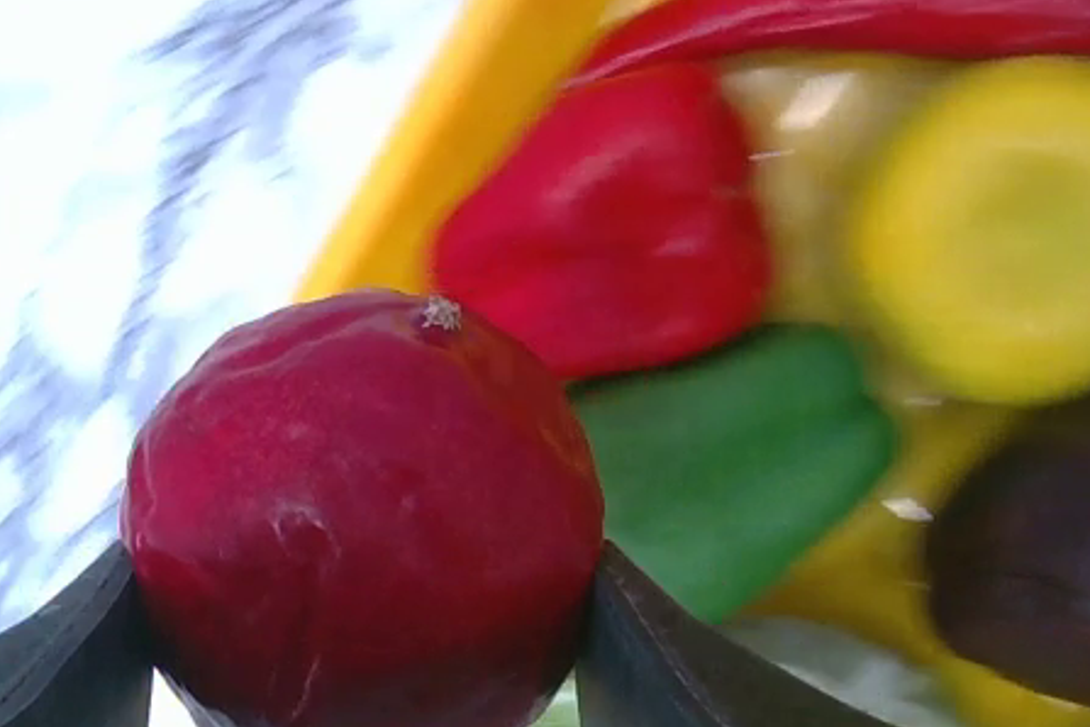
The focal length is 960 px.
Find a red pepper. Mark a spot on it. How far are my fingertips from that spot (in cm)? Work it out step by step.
Where the fingertips would meet: pixel (377, 561), depth ≈ 14.9 cm
Red pepper: pixel (613, 245), depth ≈ 21.8 cm
Ahead = object depth − fingertip depth = 21.8 − 14.9 = 6.9 cm
Right of the fingertips ≈ 5.1 cm
Down from the fingertips ≈ -6.3 cm
Total distance = √(ahead² + right² + down²) = √(6.9² + 5.1² + (-6.3)²) = 10.6 cm
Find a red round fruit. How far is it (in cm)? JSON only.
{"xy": [364, 503], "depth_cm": 11.2}
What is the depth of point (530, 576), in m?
0.119
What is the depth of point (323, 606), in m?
0.112
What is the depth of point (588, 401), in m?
0.237
